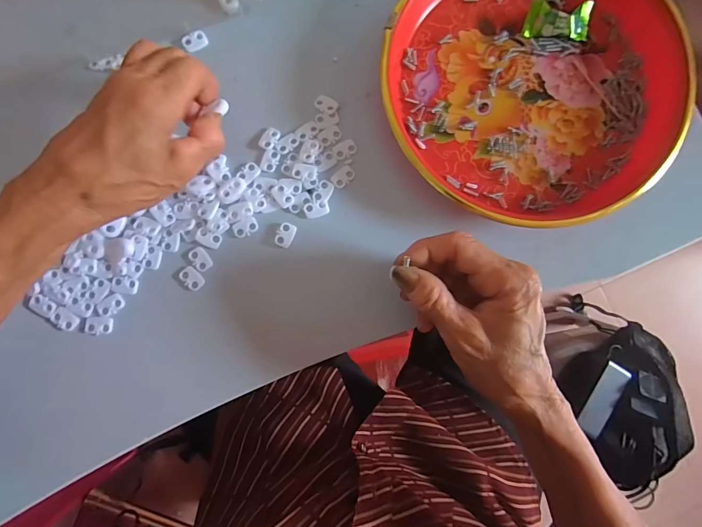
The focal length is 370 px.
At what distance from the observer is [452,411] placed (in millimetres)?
426

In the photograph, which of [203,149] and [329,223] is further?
[329,223]

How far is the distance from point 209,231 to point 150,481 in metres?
0.960

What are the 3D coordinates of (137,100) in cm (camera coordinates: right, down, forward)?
(-11.7, -8.9, 20.4)

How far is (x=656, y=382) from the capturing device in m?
0.602

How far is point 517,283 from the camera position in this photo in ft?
0.683

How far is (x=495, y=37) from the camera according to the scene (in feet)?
0.943

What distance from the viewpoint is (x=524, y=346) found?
8.13 inches

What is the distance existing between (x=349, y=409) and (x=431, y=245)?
0.861 ft

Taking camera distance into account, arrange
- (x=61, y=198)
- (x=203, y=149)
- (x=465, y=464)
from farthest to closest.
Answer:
(x=465, y=464), (x=203, y=149), (x=61, y=198)

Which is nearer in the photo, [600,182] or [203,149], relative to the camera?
[203,149]

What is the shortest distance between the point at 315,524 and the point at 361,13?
1.324 ft

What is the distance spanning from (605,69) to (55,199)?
387mm

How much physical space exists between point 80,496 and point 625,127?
1.017 meters

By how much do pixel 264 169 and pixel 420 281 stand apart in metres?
0.152

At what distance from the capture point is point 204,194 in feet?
0.898

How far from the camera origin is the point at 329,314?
27.8cm

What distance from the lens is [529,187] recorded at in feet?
0.920

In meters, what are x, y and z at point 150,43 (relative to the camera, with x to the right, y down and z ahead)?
(-0.129, -0.142, 0.240)

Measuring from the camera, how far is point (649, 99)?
0.914ft

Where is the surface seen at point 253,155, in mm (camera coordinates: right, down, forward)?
(-75, -84, 288)

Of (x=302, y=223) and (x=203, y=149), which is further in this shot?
(x=302, y=223)

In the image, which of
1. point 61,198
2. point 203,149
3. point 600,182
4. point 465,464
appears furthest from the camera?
point 465,464
